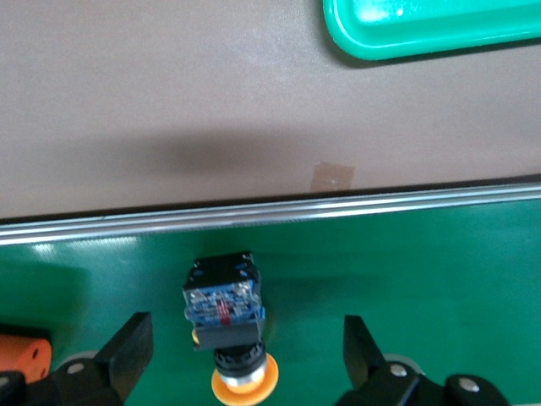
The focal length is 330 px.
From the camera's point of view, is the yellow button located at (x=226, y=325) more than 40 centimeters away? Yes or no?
No.
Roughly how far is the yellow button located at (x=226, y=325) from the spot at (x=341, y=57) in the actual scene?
18.5 centimeters.
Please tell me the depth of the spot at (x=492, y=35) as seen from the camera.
19.6 centimeters.
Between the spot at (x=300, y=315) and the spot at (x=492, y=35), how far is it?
20.9 centimeters.
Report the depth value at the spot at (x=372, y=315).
20.9 centimeters.
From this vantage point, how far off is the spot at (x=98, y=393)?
8.8 centimeters.
